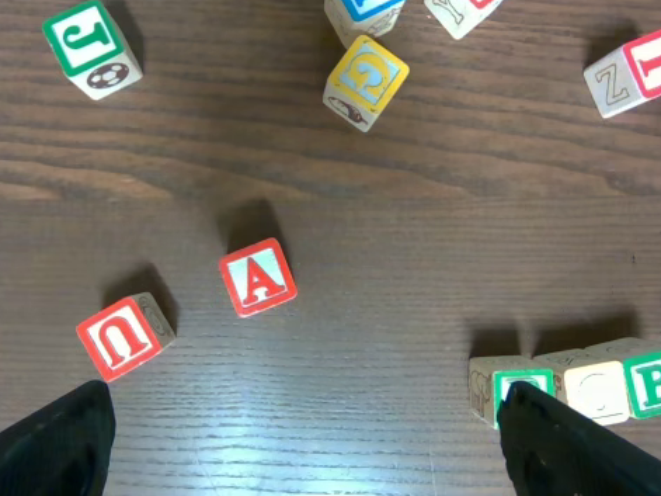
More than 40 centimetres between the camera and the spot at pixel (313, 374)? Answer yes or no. no
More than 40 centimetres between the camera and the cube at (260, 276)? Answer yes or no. no
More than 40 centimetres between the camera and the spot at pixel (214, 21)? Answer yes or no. no
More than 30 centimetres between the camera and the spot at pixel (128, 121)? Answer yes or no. no
